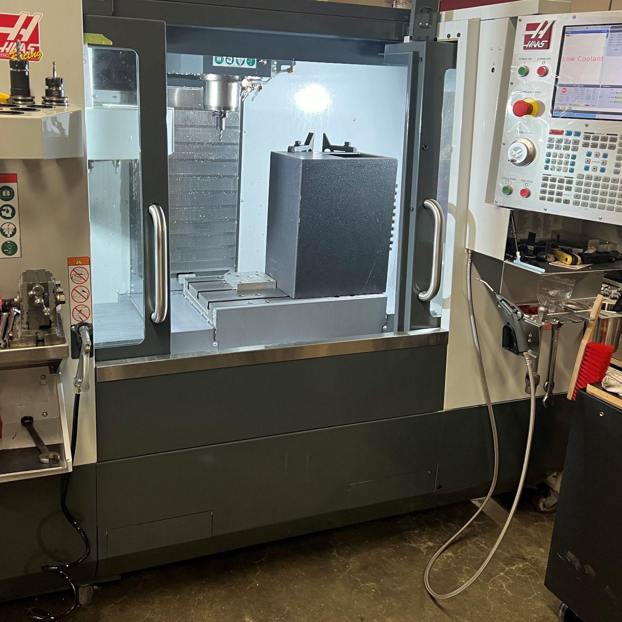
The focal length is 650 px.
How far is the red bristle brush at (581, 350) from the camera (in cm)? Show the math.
Edge pixels: (600, 294), (568, 398)
Real size across the view ≈ 32.0 cm
Size in the image = sqrt((600 - 568)^2 + (398 - 294)^2) = 109 px
Depth = focal length * real size / size in the image = 650 * 32.0 / 109 = 190.8 cm
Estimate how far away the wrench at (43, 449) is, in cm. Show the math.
Edge pixels: (21, 418), (56, 465)
Real size across the view ≈ 14.0 cm
Size in the image = sqrt((56 - 21)^2 + (465 - 418)^2) = 59 px
Depth = focal length * real size / size in the image = 650 * 14.0 / 59 = 154.2 cm
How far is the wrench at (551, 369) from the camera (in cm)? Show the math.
Edge pixels: (556, 320), (545, 408)
Real size across the view ≈ 30.3 cm
Size in the image = sqrt((556 - 545)^2 + (408 - 320)^2) = 89 px
Depth = focal length * real size / size in the image = 650 * 30.3 / 89 = 221.3 cm
